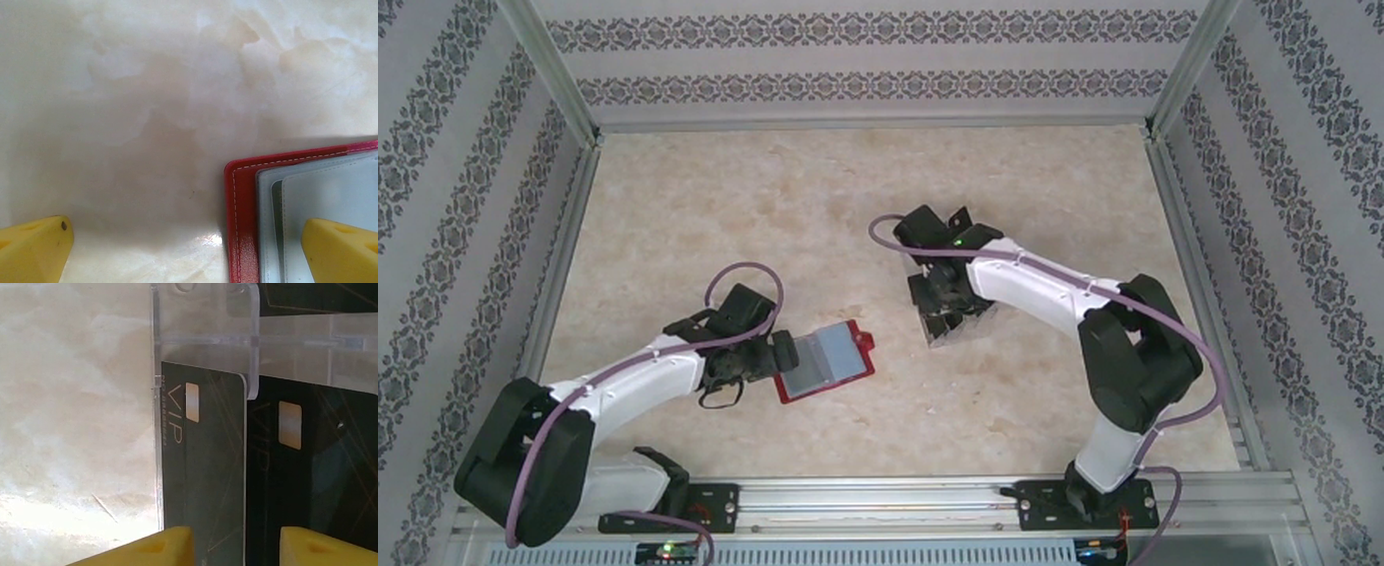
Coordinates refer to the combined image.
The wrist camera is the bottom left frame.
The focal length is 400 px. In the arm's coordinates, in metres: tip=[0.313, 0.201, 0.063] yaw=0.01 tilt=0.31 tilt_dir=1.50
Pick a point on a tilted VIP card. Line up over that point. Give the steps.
Tilted VIP card: at (205, 473)
Going straight down, the gripper lands at: (235, 524)
Offset right in the picture ~ -0.008 m
Offset up in the picture ~ 0.011 m
Picture right, in the arm's axes = (cos(yaw), sin(yaw)) = (cos(0.01), sin(0.01)) = (1.000, 0.010)
Picture up, in the arm's axes = (-sin(yaw), cos(yaw)) = (-0.010, 1.000)
Move = offset right * picture right + offset up * picture up = -0.008 * (1.000, 0.010) + 0.011 * (-0.010, 1.000) = (-0.008, 0.011) m
Goal = tip + move = (0.313, 0.201) + (-0.008, 0.011) = (0.305, 0.212) m
Distance to move = sqrt((-0.008)**2 + 0.011**2) = 0.014 m
Already lined up (within 0.02 m)? 0.014 < 0.02, so yes
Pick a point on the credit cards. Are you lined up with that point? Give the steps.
Credit cards: at (326, 483)
Going straight down, the gripper lands at: (235, 524)
Offset right in the picture ~ 0.020 m
Offset up in the picture ~ 0.017 m
Picture right, in the arm's axes = (cos(yaw), sin(yaw)) = (cos(0.01), sin(0.01)) = (1.000, 0.010)
Picture up, in the arm's axes = (-sin(yaw), cos(yaw)) = (-0.010, 1.000)
Move = offset right * picture right + offset up * picture up = 0.020 * (1.000, 0.010) + 0.017 * (-0.010, 1.000) = (0.020, 0.017) m
Goal = tip + move = (0.313, 0.201) + (0.020, 0.017) = (0.333, 0.218) m
Distance to move = sqrt(0.020**2 + 0.017**2) = 0.026 m
Lined up (within 0.02 m)? 0.026 >= 0.02, so no
